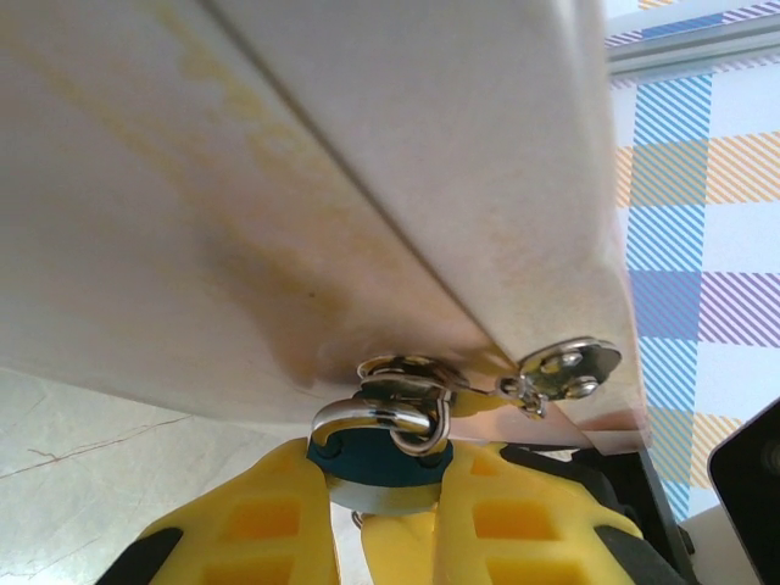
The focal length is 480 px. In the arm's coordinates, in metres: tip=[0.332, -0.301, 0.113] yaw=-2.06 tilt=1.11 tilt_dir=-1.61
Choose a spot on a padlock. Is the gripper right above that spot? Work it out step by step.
Padlock: at (379, 461)
Going straight down, the gripper lands at: (108, 410)
Offset right in the image ≈ -0.009 m (measured in the arm's xy plane; from this camera angle, the point appears right of the landing spot)
Offset up in the image ≈ 0.006 m (measured in the arm's xy plane; from this camera angle, the point appears below the landing spot)
Image right, in the arm's axes = (cos(yaw), sin(yaw)) = (cos(-2.06), sin(-2.06)) = (-0.470, -0.883)
Image up, in the arm's axes = (-sin(yaw), cos(yaw)) = (0.883, -0.470)
Move = offset right × image right + offset up × image up = -0.009 × (-0.470, -0.883) + 0.006 × (0.883, -0.470) = (0.010, 0.005) m
Target = tip + move = (0.332, -0.301) + (0.010, 0.005) = (0.342, -0.296) m
Length of the move = √(0.010² + 0.005²) = 0.011 m
Lined up (within 0.02 m)? 0.011 < 0.02, so yes
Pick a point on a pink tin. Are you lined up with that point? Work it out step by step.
Pink tin: at (367, 183)
Going straight down, the gripper lands at: (108, 410)
Offset right in the image ≈ -0.036 m (measured in the arm's xy plane; from this camera angle, the point appears right of the landing spot)
Offset up in the image ≈ 0.049 m
Image right, in the arm's axes = (cos(yaw), sin(yaw)) = (cos(-2.06), sin(-2.06)) = (-0.470, -0.883)
Image up, in the arm's axes = (-sin(yaw), cos(yaw)) = (0.883, -0.470)
Move = offset right × image right + offset up × image up = -0.036 × (-0.470, -0.883) + 0.049 × (0.883, -0.470) = (0.060, 0.009) m
Target = tip + move = (0.332, -0.301) + (0.060, 0.009) = (0.392, -0.292) m
Length of the move = √(0.060² + 0.009²) = 0.061 m
Lined up (within 0.02 m)? 0.061 ≥ 0.02, so no
